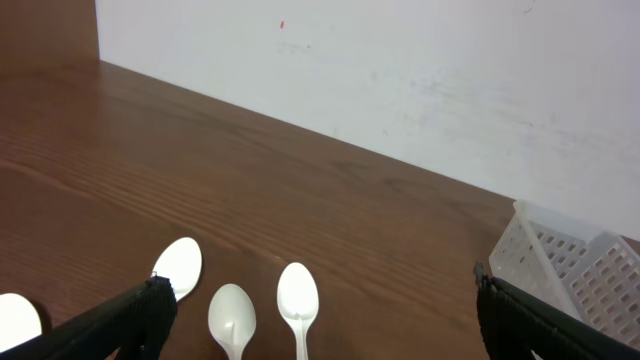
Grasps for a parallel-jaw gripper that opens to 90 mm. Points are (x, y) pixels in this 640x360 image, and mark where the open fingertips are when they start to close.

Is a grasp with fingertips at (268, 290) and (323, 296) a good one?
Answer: Yes

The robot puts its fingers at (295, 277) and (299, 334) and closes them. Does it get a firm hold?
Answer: No

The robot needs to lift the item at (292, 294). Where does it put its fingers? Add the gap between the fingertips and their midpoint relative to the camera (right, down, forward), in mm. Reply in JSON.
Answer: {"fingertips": [[264, 303], [327, 302]], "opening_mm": 58, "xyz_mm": [-23, 108, 287]}

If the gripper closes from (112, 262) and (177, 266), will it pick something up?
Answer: No

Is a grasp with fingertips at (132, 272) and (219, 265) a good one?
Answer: Yes

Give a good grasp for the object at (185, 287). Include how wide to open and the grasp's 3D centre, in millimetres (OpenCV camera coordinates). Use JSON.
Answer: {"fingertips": [[140, 269], [213, 268]], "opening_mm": 59, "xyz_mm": [-126, 77, 282]}

